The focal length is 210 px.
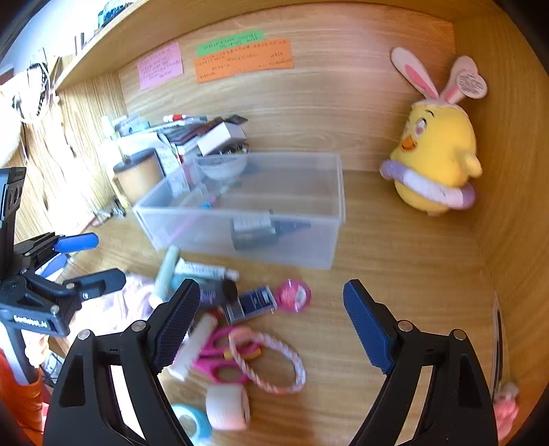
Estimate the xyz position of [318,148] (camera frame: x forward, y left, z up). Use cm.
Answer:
(39.5, -9.6, 15.8)

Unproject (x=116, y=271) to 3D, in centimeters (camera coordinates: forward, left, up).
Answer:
(12.7, 11.7, -3.3)

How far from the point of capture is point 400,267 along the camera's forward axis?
212 millimetres

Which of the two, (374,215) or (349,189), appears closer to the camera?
(374,215)

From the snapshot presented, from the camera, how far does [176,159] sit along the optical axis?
369 millimetres

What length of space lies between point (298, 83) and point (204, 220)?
30.0cm

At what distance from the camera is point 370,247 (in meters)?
0.243

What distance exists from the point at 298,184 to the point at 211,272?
198 mm

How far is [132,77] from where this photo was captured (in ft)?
1.178

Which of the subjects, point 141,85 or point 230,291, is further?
point 141,85

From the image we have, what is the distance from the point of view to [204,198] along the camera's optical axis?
1.224 ft

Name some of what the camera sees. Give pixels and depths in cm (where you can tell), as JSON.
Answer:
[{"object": "pink round tin", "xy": [294, 294], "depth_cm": 19.7}, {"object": "clear plastic bin", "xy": [329, 191]}, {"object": "pale green tube", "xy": [166, 270], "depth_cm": 22.6}, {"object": "brown candle jar", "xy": [137, 175], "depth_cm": 30.7}, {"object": "dark bottle", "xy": [260, 226], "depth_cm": 20.6}, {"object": "pink rope ring", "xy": [270, 360]}]

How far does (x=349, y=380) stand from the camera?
0.434ft

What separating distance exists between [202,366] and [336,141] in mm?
412

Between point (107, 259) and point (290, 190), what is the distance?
1.117 feet

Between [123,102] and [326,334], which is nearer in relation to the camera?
[326,334]

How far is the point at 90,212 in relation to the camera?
1.272ft

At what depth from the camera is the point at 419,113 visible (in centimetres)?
21.4
